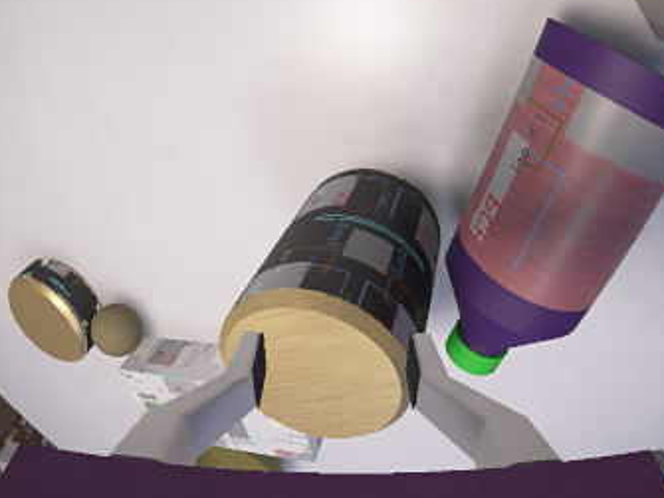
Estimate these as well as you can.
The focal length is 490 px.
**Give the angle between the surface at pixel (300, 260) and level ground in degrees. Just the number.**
90

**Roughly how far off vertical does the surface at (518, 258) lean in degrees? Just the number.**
65

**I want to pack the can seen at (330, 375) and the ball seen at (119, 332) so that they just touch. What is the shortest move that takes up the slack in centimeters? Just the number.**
14.9

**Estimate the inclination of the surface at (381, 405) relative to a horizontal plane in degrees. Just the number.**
0

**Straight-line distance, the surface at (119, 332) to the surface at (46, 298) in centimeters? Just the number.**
6.5

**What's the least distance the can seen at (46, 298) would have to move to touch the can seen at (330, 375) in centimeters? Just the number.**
18.9

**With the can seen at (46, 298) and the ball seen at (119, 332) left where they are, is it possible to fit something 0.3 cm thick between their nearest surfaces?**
Yes

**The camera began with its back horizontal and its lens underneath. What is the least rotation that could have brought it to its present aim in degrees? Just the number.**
35

